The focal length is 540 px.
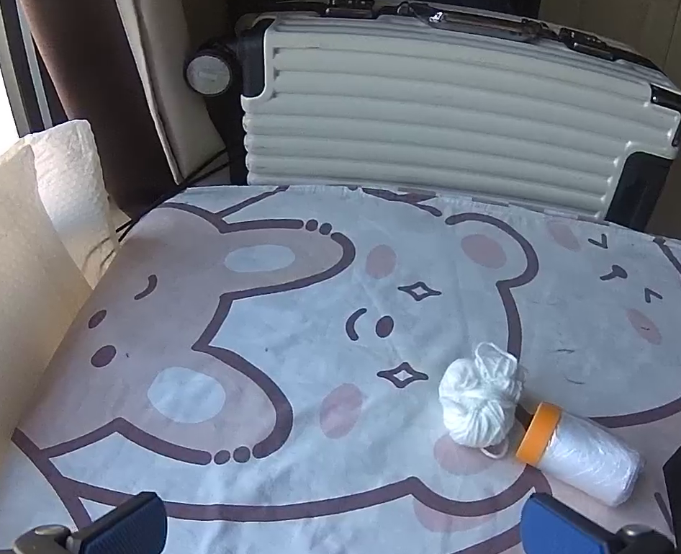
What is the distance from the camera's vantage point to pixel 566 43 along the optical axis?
1.767 ft

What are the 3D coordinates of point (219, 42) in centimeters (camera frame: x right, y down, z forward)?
(-12.3, -24.9, 51.5)

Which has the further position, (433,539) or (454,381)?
(454,381)

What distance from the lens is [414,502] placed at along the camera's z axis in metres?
0.321

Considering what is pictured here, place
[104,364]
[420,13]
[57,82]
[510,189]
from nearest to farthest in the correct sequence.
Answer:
1. [104,364]
2. [57,82]
3. [420,13]
4. [510,189]

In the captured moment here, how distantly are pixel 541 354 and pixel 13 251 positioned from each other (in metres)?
0.457

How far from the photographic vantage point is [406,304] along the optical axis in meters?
0.462

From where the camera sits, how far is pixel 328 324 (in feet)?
1.452

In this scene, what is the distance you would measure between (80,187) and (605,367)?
0.520m

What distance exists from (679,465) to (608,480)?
0.073 m

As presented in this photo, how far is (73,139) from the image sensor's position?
18.02 inches

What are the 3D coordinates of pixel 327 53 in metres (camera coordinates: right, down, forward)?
(-0.012, -0.223, 0.502)

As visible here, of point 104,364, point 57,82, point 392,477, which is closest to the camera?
point 392,477

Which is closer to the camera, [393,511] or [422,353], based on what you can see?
[393,511]

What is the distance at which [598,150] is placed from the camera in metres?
0.527

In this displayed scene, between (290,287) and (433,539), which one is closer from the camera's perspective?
(433,539)

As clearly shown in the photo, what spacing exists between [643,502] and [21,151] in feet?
1.939

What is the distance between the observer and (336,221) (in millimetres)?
547

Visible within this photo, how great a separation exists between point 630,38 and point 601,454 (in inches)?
49.43

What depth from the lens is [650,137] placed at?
50.4 centimetres

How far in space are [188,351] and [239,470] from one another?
12.2cm

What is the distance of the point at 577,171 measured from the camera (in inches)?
21.58

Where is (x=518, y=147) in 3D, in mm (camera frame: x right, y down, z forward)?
(187, -143, 542)
